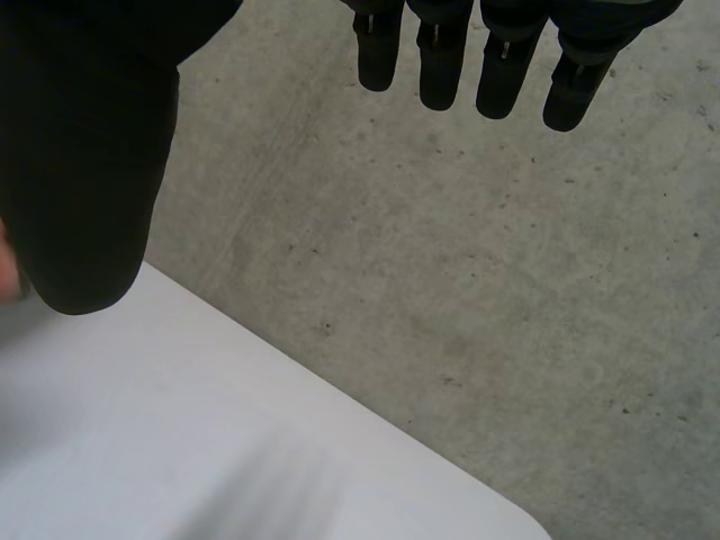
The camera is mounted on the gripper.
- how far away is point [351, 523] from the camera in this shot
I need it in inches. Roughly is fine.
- 17 in
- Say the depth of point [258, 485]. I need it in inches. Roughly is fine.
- 16 in
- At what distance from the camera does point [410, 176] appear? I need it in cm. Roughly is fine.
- 65 cm
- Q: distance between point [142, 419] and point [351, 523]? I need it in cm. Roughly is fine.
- 22 cm
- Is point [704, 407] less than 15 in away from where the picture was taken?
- No
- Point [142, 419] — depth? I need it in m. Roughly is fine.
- 0.40 m
